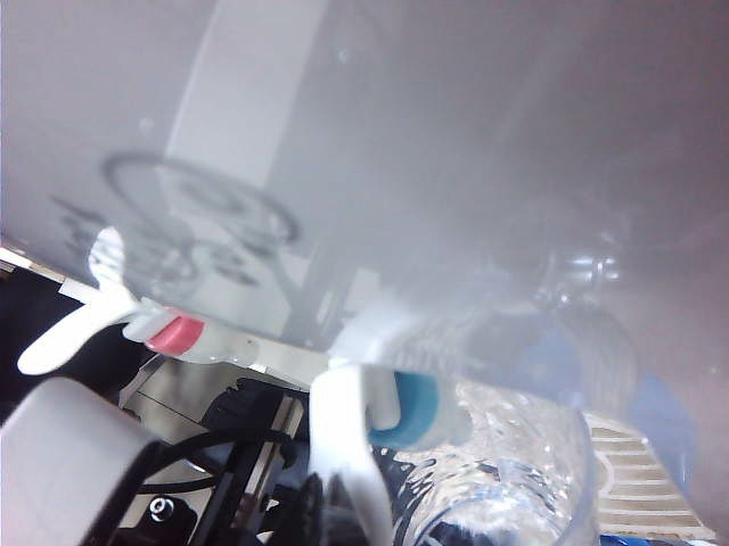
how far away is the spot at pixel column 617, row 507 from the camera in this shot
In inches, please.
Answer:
10.1 inches
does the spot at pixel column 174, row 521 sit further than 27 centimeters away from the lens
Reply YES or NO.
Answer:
NO
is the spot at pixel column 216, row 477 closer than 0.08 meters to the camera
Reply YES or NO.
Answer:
NO
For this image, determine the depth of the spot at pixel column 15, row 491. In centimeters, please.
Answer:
8.1 centimeters
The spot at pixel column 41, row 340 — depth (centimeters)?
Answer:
18.5 centimeters
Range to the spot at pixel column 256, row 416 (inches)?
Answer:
7.3 inches
